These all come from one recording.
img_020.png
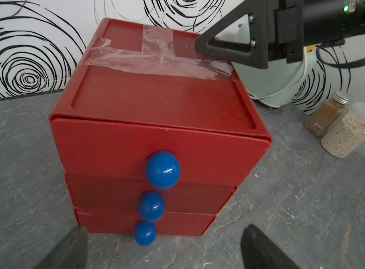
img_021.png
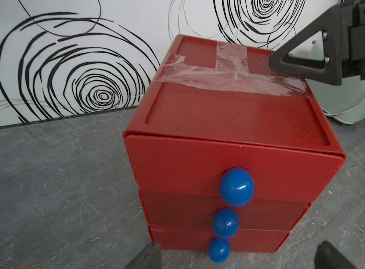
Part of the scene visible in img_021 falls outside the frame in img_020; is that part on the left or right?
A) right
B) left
B)

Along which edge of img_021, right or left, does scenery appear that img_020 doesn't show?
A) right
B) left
B)

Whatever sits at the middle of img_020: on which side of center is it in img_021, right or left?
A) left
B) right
B)

